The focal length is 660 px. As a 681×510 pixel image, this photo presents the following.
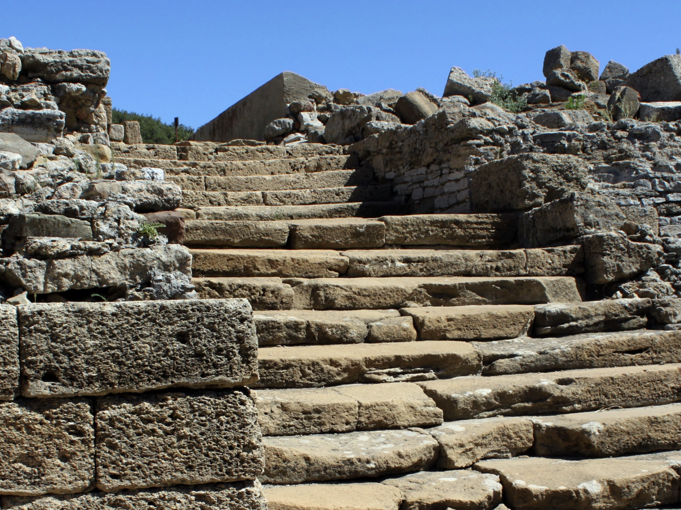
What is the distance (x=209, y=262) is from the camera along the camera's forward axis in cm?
496

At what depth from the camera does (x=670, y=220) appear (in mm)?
6668

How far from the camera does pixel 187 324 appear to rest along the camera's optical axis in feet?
7.87

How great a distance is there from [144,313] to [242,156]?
633cm

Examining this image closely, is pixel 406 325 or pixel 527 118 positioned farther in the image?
pixel 527 118

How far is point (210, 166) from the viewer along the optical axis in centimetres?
771

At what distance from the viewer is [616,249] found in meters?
5.43

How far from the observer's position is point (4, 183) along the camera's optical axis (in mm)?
3808

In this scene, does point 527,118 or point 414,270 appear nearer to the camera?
point 414,270

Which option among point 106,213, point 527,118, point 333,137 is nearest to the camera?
point 106,213

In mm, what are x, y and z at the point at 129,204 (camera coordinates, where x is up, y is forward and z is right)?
(320, 4129, -1338)

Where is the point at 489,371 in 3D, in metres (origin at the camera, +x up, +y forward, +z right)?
(-0.73, 4.18, 0.94)

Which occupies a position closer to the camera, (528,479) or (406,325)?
(528,479)

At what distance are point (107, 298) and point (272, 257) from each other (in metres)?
1.61

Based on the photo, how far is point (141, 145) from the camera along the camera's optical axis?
845 centimetres

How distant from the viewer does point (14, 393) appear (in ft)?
7.50

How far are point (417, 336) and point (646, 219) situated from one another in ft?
9.58

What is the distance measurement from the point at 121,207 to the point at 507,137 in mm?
4422

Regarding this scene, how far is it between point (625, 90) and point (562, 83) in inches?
65.5

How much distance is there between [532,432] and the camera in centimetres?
368

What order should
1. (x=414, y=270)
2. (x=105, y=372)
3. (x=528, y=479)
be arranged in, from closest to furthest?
(x=105, y=372) → (x=528, y=479) → (x=414, y=270)

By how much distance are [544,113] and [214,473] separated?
6.61 meters

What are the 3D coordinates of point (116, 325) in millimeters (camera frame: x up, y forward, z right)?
(-256, 2350, -810)
